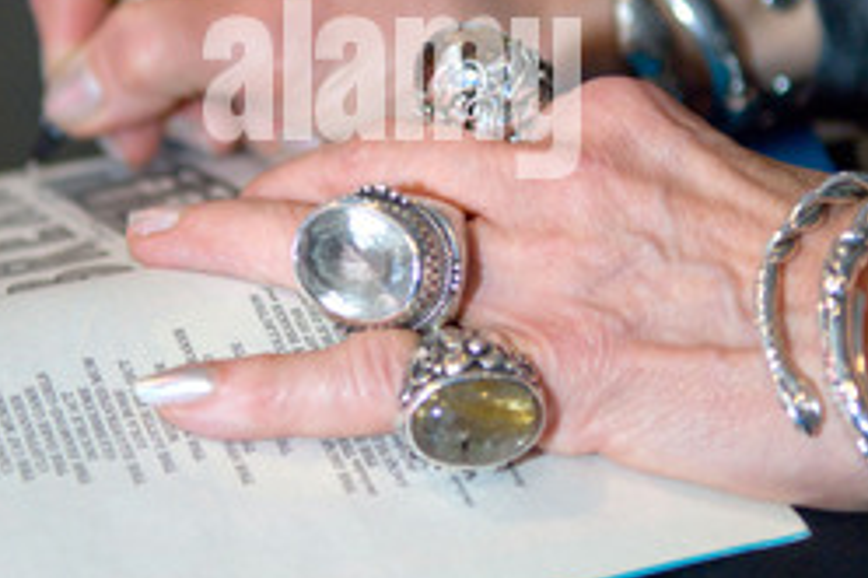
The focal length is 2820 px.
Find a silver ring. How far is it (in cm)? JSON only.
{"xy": [383, 260], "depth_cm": 49.0}
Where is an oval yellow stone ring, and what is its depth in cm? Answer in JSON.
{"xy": [470, 401], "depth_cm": 47.0}
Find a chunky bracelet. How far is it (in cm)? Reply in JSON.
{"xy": [691, 1], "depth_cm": 61.6}
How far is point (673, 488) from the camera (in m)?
0.48
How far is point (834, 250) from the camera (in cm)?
48.6
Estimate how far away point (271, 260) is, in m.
0.51
